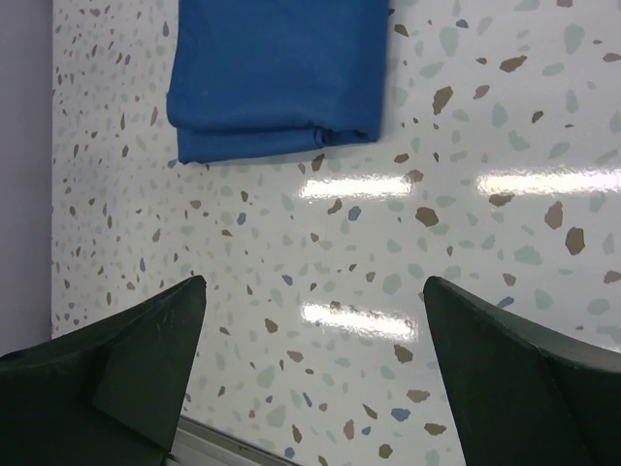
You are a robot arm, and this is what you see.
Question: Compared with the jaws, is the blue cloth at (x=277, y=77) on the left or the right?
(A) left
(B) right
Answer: (A)

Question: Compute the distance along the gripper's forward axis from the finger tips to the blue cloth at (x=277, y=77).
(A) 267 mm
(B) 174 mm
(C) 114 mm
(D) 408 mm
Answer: (A)

